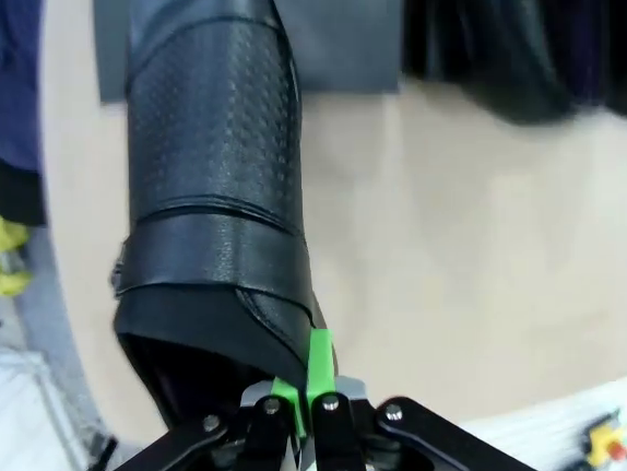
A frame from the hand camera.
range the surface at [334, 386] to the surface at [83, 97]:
329 millimetres
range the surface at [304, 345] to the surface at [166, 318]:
43 millimetres
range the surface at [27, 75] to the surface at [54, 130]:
447 millimetres
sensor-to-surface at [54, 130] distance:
303 millimetres
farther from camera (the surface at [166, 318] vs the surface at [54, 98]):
the surface at [54, 98]
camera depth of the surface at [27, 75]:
565 millimetres
